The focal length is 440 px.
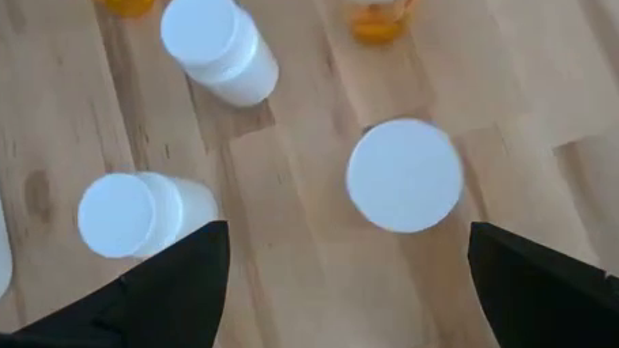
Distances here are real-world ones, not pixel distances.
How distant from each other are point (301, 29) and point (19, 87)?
0.18 m

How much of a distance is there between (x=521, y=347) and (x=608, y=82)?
0.660 ft

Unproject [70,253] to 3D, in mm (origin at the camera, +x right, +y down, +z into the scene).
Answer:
(-142, 47, 262)

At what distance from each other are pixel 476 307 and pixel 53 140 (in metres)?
0.26

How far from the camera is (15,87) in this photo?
0.28 meters

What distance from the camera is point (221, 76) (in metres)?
0.20

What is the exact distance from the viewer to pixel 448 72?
0.788ft

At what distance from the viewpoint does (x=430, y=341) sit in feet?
0.75

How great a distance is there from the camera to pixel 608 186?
22.2 centimetres

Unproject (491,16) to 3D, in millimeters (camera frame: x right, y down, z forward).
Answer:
(101, -87, 240)

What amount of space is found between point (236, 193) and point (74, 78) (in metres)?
0.13

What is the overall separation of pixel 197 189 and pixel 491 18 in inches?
7.34

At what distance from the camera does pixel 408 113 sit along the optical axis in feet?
0.79

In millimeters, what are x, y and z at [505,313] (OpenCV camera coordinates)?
(40, 28, 90)

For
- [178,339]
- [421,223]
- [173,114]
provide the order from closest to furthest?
[178,339] → [421,223] → [173,114]

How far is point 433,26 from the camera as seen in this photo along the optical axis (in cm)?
24.4

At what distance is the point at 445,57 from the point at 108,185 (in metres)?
0.18

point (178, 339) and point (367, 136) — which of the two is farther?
point (367, 136)

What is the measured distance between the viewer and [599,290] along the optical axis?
7.0cm

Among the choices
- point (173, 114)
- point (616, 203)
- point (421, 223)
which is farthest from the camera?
point (173, 114)

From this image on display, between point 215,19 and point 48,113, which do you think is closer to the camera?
point 215,19

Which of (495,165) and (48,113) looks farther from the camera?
(48,113)

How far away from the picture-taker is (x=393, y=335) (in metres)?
0.23
